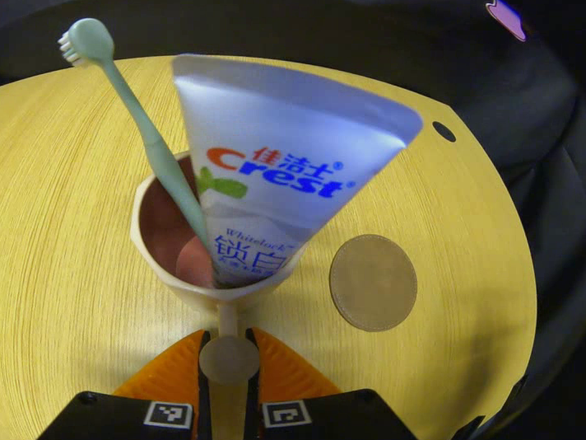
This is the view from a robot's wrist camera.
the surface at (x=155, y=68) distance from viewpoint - 28.8 cm
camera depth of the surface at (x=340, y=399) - 6.8 cm
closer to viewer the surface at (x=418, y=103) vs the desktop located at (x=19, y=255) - The desktop located at (x=19, y=255)
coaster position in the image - (x=373, y=283)
